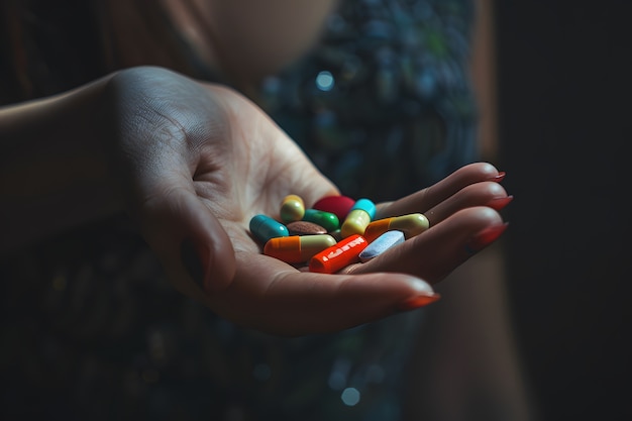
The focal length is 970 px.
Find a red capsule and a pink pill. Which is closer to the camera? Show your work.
Red capsule: at (338, 255), depth ≈ 27.0 cm
Pink pill: at (335, 205), depth ≈ 31.7 cm
Comparison: 27.0 < 31.7
Closer to the camera: red capsule
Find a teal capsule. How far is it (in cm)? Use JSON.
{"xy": [267, 228], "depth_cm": 28.7}
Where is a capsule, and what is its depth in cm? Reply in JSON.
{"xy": [298, 247], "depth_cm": 28.1}
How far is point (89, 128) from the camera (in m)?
0.30
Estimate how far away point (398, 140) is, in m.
0.38
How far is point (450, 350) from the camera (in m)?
0.42
